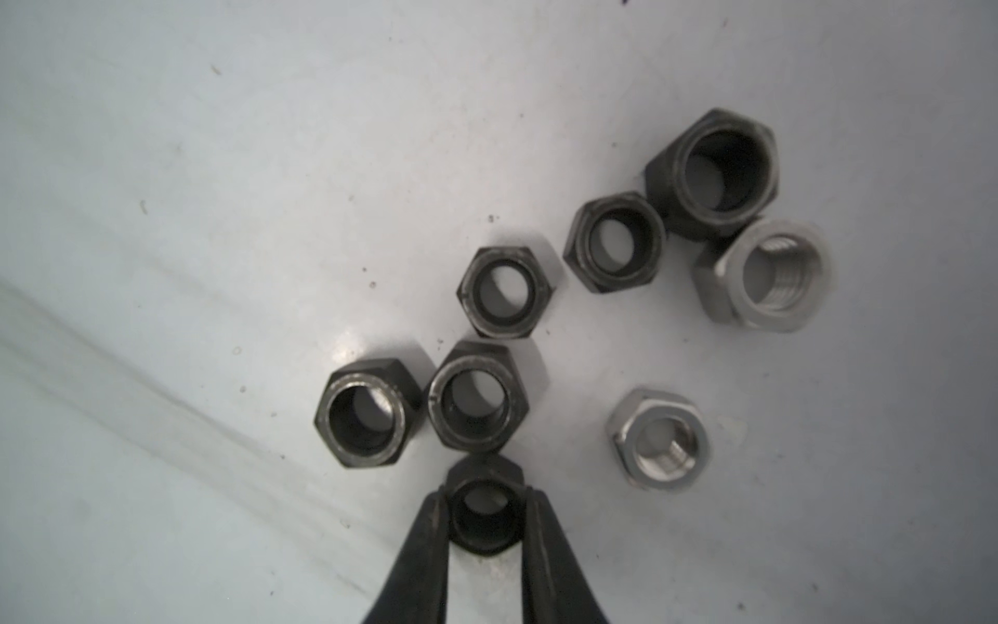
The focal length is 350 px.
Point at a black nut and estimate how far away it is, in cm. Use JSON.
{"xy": [729, 141], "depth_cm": 7.8}
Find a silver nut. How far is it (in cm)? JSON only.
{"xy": [656, 432], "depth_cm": 9.2}
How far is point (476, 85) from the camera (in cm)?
8.8
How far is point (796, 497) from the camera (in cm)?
9.1
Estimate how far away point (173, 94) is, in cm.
9.3
